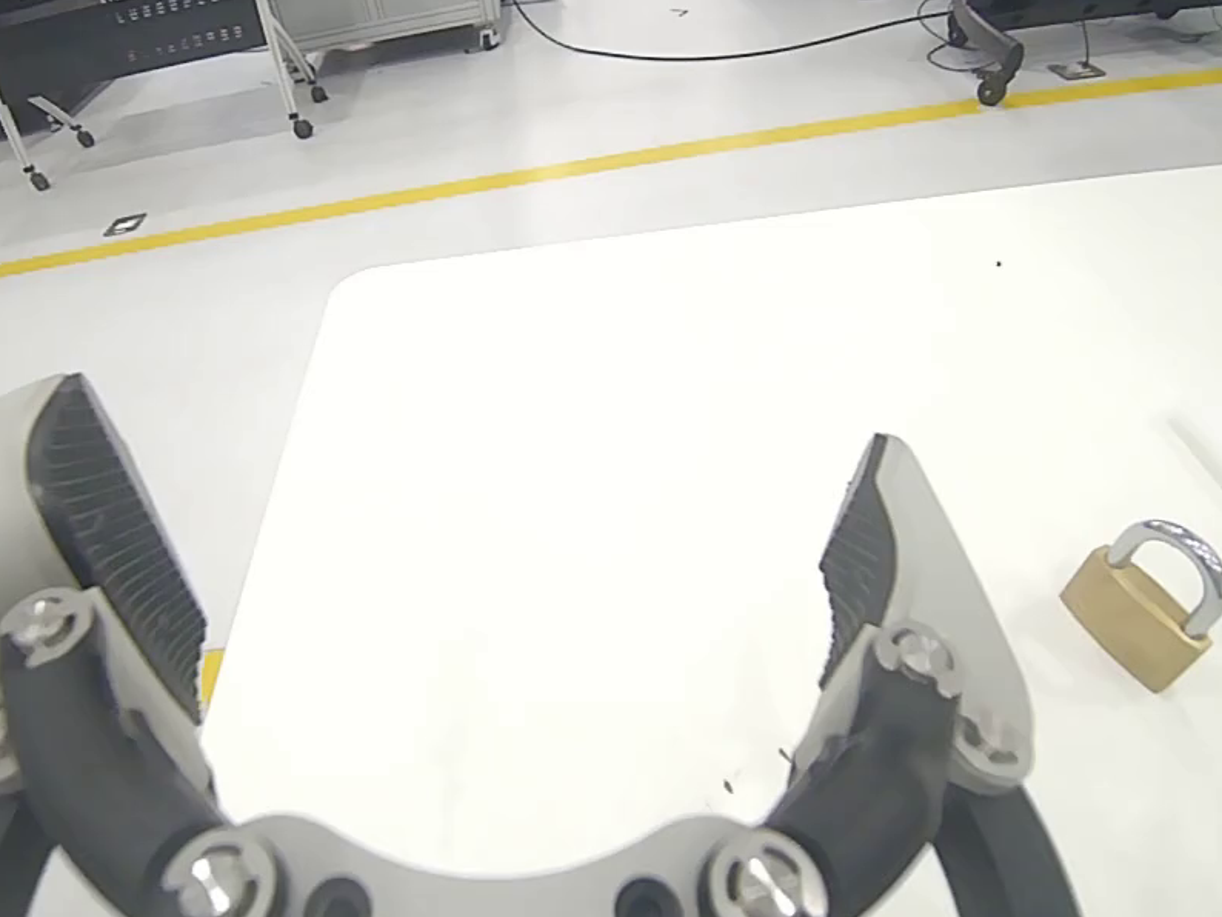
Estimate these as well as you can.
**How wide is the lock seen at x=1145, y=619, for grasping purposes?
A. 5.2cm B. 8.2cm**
A. 5.2cm

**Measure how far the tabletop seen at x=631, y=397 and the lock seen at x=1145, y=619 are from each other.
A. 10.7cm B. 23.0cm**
B. 23.0cm

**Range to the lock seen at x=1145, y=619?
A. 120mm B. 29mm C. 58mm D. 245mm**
D. 245mm

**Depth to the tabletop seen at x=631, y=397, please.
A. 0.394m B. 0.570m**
A. 0.394m

